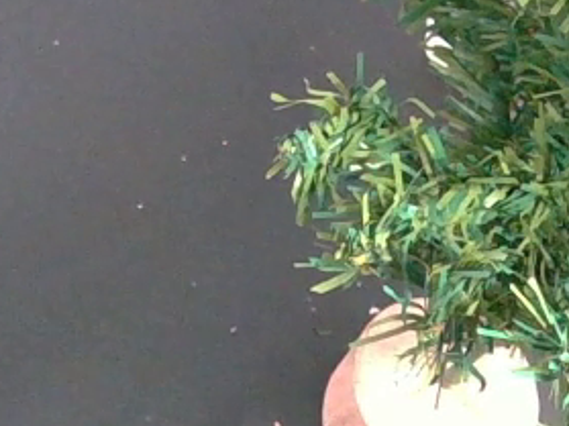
The point at x=96, y=422 or the point at x=123, y=117: which one is farther away from the camera?
=> the point at x=123, y=117
The point at x=496, y=208 is further than the point at x=404, y=241 by how much, in cm? No need to be exact. Write numbers in words.
=> four centimetres
how far away is the point at x=221, y=365 from the camera in this shot
[cm] No need to be exact. Write numbers in words.
=> forty centimetres
